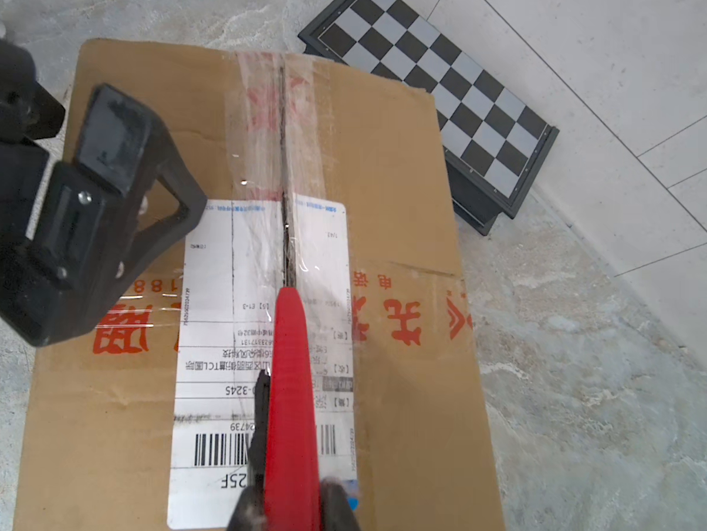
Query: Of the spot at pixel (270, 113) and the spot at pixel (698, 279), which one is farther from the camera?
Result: the spot at pixel (698, 279)
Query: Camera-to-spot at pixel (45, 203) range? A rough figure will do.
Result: about 10 centimetres
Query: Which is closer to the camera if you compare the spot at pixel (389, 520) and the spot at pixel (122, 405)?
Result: the spot at pixel (122, 405)
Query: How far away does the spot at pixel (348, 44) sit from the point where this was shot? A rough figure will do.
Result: about 38 centimetres
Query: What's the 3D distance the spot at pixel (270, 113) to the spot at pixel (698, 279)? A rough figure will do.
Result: about 46 centimetres
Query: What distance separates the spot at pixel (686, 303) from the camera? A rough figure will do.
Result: about 47 centimetres
